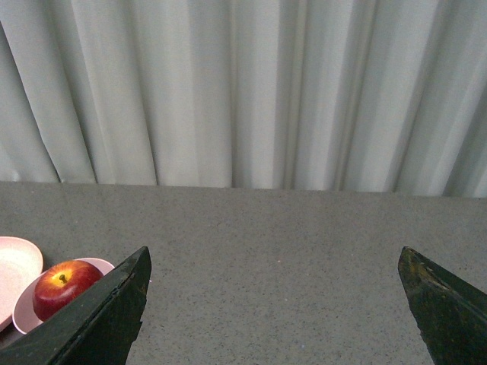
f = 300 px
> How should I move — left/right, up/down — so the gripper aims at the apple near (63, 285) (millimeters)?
216 mm left / 202 mm down
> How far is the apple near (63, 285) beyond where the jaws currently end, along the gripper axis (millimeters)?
165 mm
